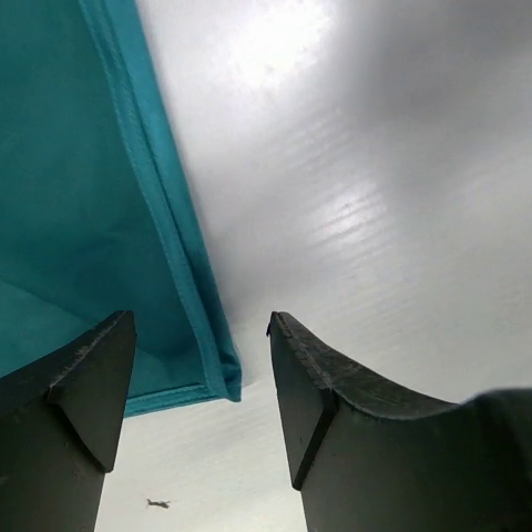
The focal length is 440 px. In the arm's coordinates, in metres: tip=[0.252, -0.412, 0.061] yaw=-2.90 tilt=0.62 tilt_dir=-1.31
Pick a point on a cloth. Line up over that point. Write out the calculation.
Cloth: at (27, 211)
Spot straight below the gripper: (206, 281)
Error right in the picture ≈ -0.077 m
Error up in the picture ≈ 0.032 m
Picture right, in the arm's axes = (cos(yaw), sin(yaw)) = (cos(-2.90), sin(-2.90)) = (-0.971, -0.239)
Picture up, in the arm's axes = (-sin(yaw), cos(yaw)) = (0.239, -0.971)
Move = error right × picture right + error up × picture up = -0.077 × (-0.971, -0.239) + 0.032 × (0.239, -0.971) = (0.082, -0.013) m
New position = tip + move = (0.252, -0.412) + (0.082, -0.013) = (0.334, -0.425) m
Distance to move = √(0.082² + (-0.013)²) = 0.083 m
Already lined up (within 0.02 m)? 0.083 ≥ 0.02, so no
